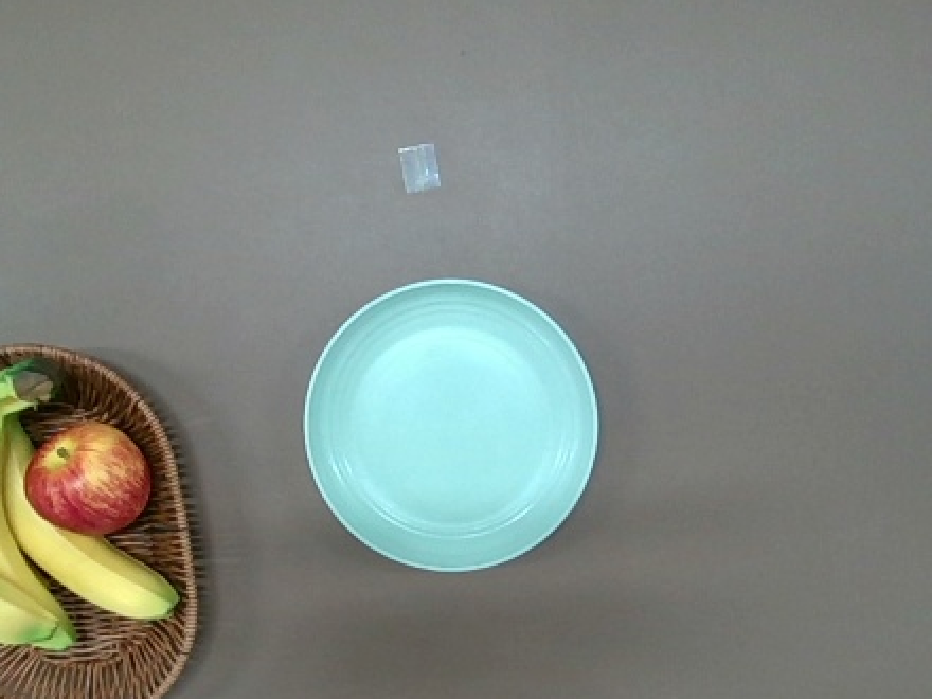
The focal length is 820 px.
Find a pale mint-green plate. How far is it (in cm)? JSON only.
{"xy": [452, 416], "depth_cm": 56.9}
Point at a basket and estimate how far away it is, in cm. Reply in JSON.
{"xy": [90, 687], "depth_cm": 60.1}
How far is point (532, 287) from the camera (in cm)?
55.9
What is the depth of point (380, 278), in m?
0.565
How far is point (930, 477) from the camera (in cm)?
55.7
